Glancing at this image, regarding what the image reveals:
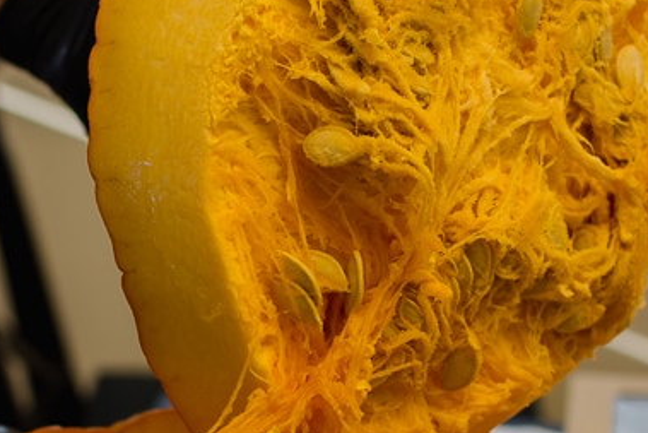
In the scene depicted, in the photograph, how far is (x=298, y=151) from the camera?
1.90 feet

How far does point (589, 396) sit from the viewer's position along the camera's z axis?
52.8 inches

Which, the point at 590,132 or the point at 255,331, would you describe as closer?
the point at 255,331

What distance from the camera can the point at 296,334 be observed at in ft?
1.86

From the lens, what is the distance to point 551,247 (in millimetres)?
625

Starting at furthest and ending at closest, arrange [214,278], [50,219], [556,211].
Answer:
[50,219] → [556,211] → [214,278]

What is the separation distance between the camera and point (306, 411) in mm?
558

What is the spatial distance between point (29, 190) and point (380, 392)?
171cm

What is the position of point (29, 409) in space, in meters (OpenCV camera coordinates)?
(-0.49, 0.32, 2.06)

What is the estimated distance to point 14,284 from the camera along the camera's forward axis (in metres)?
1.96

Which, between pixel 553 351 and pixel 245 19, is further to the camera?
pixel 553 351

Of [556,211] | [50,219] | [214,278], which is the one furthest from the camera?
[50,219]

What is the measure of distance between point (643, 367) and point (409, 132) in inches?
65.1

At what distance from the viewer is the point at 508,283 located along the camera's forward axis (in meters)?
0.63

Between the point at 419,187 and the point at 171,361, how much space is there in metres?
0.14

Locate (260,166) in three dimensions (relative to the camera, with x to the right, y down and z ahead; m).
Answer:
(-0.03, -0.02, 0.56)

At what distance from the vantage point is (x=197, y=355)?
1.78 ft

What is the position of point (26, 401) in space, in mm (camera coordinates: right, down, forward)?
(-528, 327, 2209)

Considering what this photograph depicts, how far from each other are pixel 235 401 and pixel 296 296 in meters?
0.05

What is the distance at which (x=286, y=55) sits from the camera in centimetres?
56

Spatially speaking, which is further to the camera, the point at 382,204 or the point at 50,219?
the point at 50,219

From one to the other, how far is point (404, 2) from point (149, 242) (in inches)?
6.4

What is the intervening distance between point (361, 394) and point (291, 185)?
10cm
